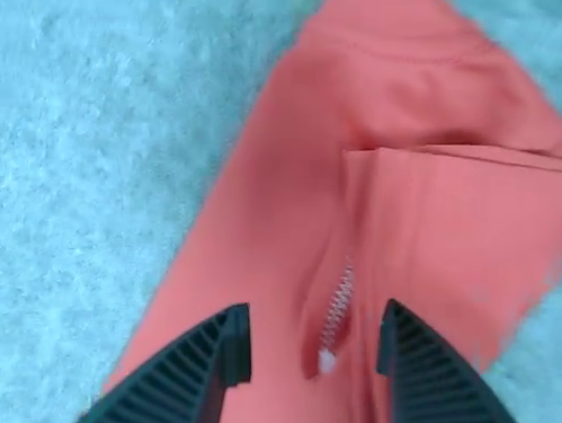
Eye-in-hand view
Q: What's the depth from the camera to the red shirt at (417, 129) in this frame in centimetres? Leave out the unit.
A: 19.8
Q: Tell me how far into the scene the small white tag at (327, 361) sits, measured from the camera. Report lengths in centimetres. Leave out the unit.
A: 21.3
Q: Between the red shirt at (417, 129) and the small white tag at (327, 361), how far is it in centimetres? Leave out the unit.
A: 10.2
